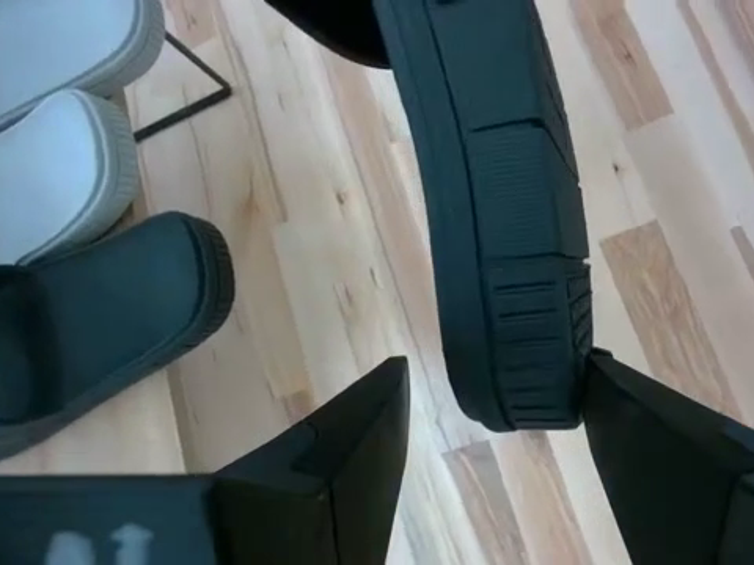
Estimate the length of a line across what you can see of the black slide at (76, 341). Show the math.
Actual size ≈ 9.1 cm
Edge pixels: (53, 259), (95, 405)
Size in the image = √((95 − 53)² + (405 − 259)²) = 152 px
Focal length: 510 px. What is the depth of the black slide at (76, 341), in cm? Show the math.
Distance = focal length × actual size ÷ size in the image = 510 × 9.1 ÷ 152 = 30.5 cm
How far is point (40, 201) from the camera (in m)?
0.300
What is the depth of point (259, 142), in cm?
47.9
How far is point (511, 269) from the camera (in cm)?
9.5
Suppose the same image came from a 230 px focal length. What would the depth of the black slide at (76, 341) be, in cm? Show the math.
Distance = focal length × actual size ÷ size in the image = 230 × 9.1 ÷ 152 = 13.8 cm
